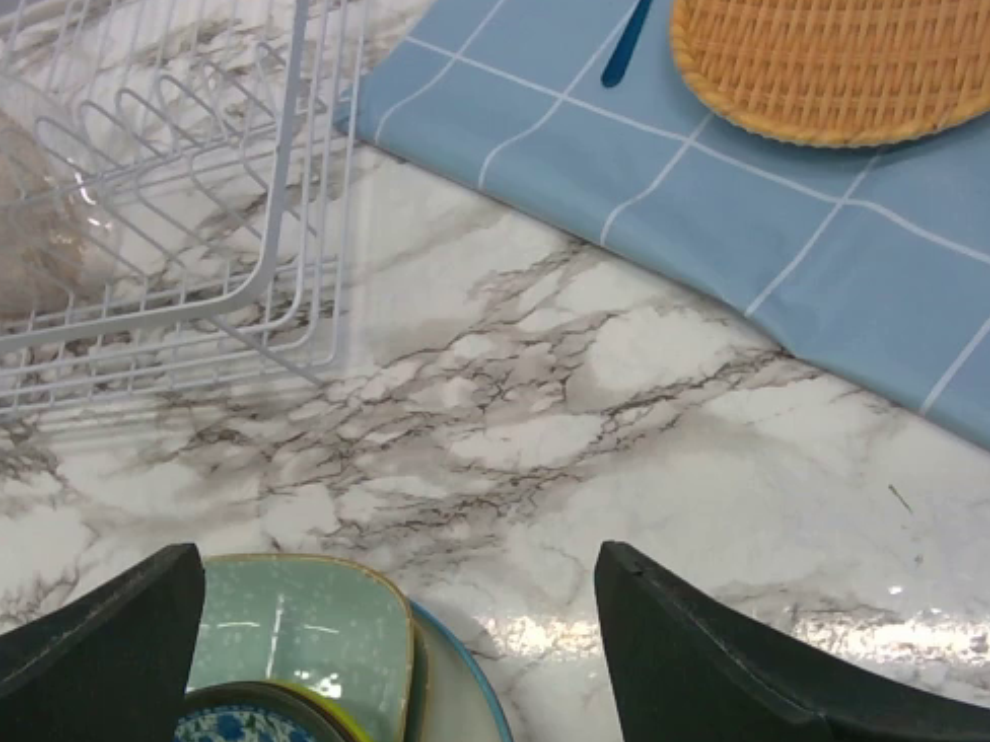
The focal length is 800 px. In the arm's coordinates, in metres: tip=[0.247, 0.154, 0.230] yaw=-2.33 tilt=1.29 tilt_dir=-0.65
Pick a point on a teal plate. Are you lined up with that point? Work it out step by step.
Teal plate: at (321, 623)
Going straight down, the gripper lands at: (603, 692)
Offset right in the picture ≈ -0.107 m
Offset up in the picture ≈ 0.029 m
Picture right, in the arm's axes = (cos(yaw), sin(yaw)) = (cos(-2.33), sin(-2.33)) = (-0.688, -0.725)
Picture up, in the arm's axes = (-sin(yaw), cos(yaw)) = (0.725, -0.688)
Move = offset right × picture right + offset up × picture up = -0.107 × (-0.688, -0.725) + 0.029 × (0.725, -0.688) = (0.095, 0.058) m
Target = tip + move = (0.247, 0.154) + (0.095, 0.058) = (0.342, 0.212) m
Distance to move = √(0.095² + 0.058²) = 0.111 m
Lined up (within 0.02 m)? 0.111 ≥ 0.02, so no
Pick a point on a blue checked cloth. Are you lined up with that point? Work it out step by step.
Blue checked cloth: at (865, 258)
Going straight down, the gripper lands at: (603, 692)
Offset right in the picture ≈ 0.135 m
Offset up in the picture ≈ 0.175 m
Picture right, in the arm's axes = (cos(yaw), sin(yaw)) = (cos(-2.33), sin(-2.33)) = (-0.688, -0.725)
Picture up, in the arm's axes = (-sin(yaw), cos(yaw)) = (0.725, -0.688)
Move = offset right × picture right + offset up × picture up = 0.135 × (-0.688, -0.725) + 0.175 × (0.725, -0.688) = (0.034, -0.218) m
Target = tip + move = (0.247, 0.154) + (0.034, -0.218) = (0.281, -0.064) m
Distance to move = √(0.034² + (-0.218)²) = 0.221 m
Lined up (within 0.02 m)? 0.221 ≥ 0.02, so no
